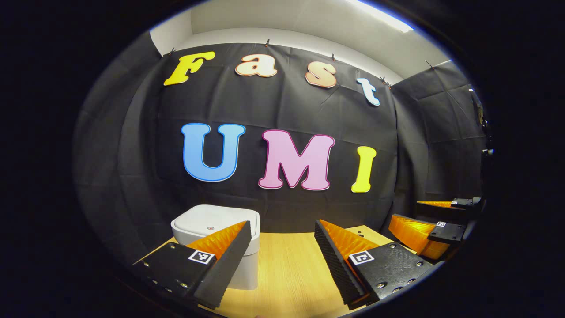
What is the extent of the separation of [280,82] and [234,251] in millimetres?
778

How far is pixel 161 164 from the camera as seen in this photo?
0.58 meters

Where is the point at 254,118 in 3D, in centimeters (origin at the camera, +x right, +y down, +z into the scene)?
(-13.8, -24.5, 63.7)

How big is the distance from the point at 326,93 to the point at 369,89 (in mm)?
352

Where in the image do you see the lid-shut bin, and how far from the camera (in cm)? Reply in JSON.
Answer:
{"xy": [212, 223], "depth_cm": 27.6}

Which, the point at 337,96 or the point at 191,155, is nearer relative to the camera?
the point at 191,155

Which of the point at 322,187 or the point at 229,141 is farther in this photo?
the point at 322,187

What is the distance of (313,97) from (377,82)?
23.01 inches

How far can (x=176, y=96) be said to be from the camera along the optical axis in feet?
1.80

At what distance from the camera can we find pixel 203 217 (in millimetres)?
297

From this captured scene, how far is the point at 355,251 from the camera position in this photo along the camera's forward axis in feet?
0.24

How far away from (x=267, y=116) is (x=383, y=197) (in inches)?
36.15

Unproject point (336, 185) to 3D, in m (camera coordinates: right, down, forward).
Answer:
(0.285, 0.134, 0.708)

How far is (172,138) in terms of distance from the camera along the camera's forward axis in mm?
570

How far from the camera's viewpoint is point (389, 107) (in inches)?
27.37

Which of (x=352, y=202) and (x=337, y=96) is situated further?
(x=352, y=202)

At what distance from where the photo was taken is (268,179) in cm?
67.1

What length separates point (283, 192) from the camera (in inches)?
27.14
